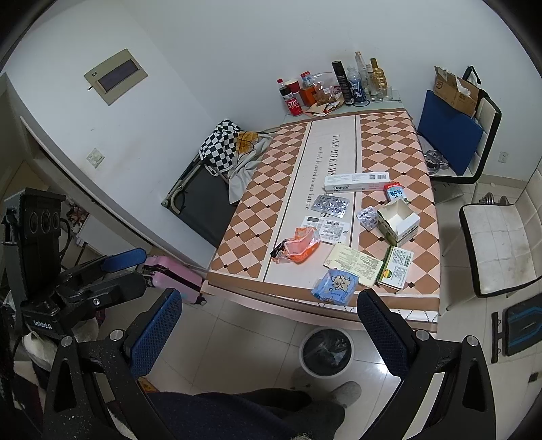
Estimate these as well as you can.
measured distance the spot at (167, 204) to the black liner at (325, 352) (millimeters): 1260
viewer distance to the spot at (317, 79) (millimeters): 920
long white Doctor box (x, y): (355, 182)
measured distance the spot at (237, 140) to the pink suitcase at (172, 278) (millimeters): 1077
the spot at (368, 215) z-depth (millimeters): 526
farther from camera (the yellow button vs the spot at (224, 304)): yellow button not found
